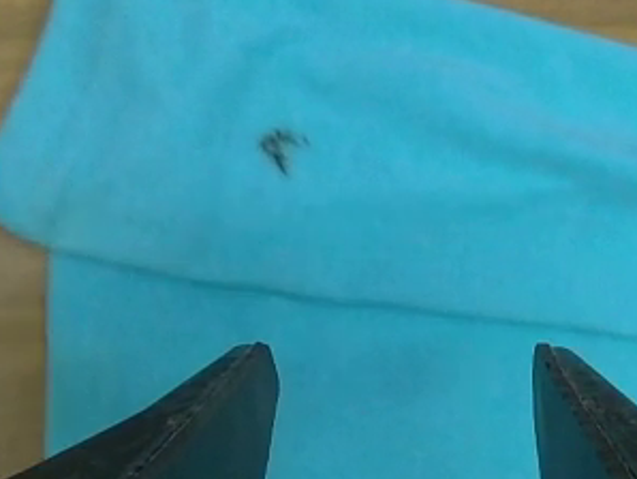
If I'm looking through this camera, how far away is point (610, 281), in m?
0.246 meters
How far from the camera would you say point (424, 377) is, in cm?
23.1 centimeters
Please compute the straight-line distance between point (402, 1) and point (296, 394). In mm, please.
114 millimeters
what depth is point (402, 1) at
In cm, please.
24.0 centimeters
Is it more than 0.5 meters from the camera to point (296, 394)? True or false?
False
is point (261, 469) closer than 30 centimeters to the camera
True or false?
True
